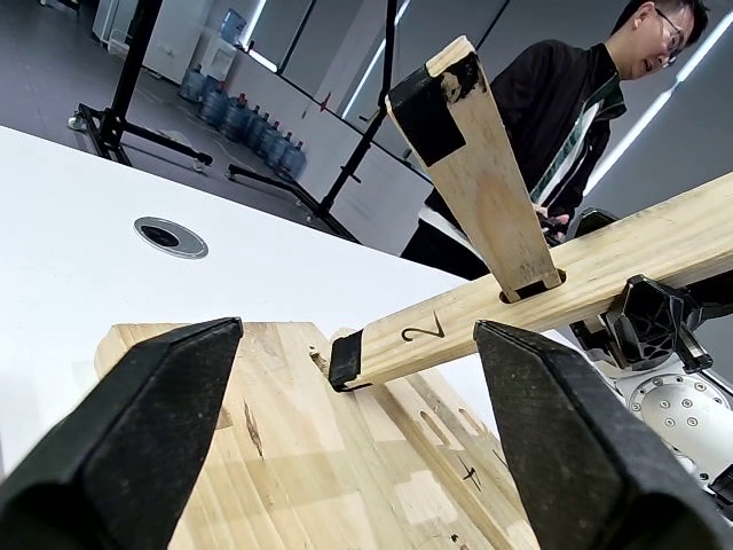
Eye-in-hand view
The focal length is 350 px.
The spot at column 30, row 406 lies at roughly 0.15 m from the camera.
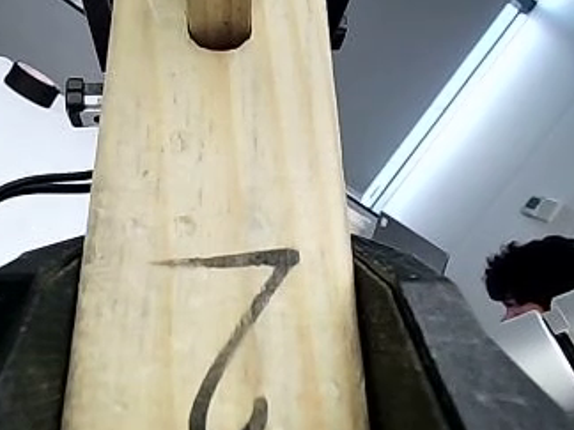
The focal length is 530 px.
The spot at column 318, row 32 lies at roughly 0.10 m from the camera.
